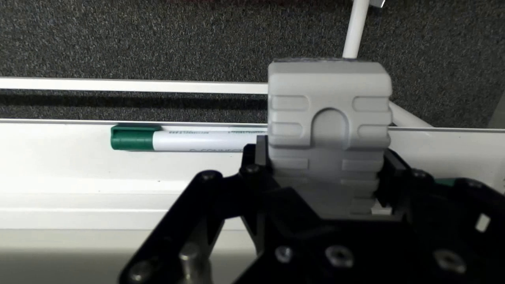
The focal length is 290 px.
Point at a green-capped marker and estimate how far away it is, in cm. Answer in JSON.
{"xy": [130, 135], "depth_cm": 23.8}
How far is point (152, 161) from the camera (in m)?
0.255
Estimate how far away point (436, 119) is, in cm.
100.6
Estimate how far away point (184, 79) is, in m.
0.945
